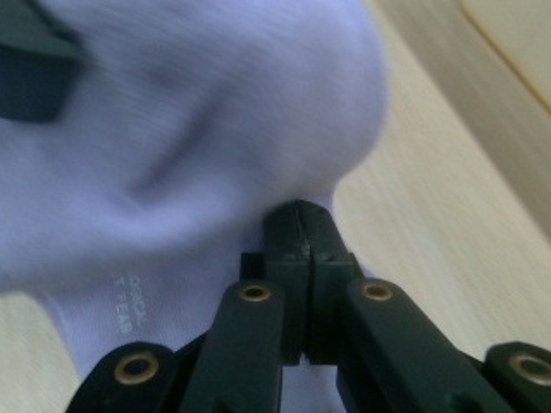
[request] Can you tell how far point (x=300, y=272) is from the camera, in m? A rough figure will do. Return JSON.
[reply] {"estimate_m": 0.07}
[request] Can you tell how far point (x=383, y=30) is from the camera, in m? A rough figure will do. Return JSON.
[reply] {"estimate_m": 0.16}
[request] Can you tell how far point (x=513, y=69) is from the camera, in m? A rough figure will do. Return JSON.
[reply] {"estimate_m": 0.15}
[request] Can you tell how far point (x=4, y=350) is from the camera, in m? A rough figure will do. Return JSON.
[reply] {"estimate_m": 0.10}
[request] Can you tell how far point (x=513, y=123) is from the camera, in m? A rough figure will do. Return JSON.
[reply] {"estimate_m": 0.14}
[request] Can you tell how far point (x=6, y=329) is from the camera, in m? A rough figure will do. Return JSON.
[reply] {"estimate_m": 0.10}
